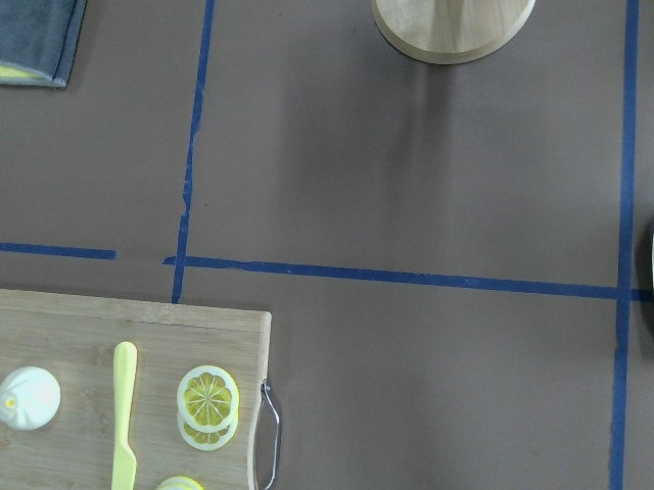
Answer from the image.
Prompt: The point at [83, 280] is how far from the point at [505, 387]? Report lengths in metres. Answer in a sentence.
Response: distance from the point at [505, 387] to the point at [83, 280] is roughly 0.422 metres

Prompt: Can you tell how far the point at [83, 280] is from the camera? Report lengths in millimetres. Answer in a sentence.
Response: The point at [83, 280] appears at a camera distance of 489 millimetres.

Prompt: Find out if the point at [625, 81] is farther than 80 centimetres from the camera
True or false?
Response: false

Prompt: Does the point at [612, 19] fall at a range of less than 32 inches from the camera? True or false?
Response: true

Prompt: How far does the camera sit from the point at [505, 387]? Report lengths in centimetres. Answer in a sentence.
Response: The camera sees the point at [505, 387] at a depth of 40.3 centimetres.

